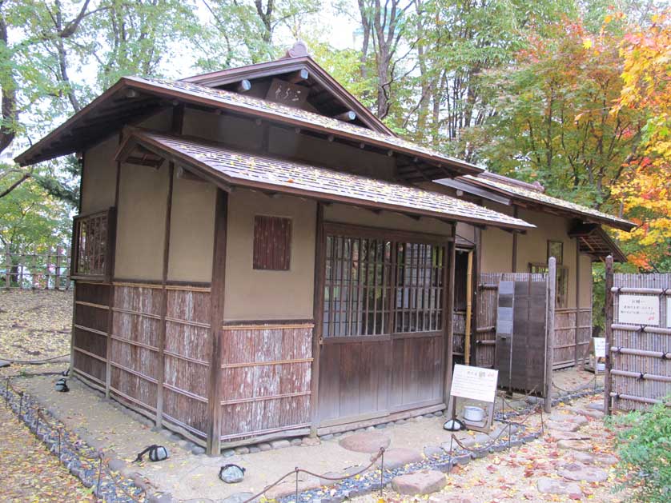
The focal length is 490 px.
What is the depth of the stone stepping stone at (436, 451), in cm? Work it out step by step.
Endpoints: (423, 452), (452, 451)
Real size ≈ 37.5 cm
Size in pixels = √((452 - 423)² + (452 - 451)²) = 29 px
Distance from the camera = focal length · real size / size in pixels = 490 · 37.5 / 29 = 633.6 cm
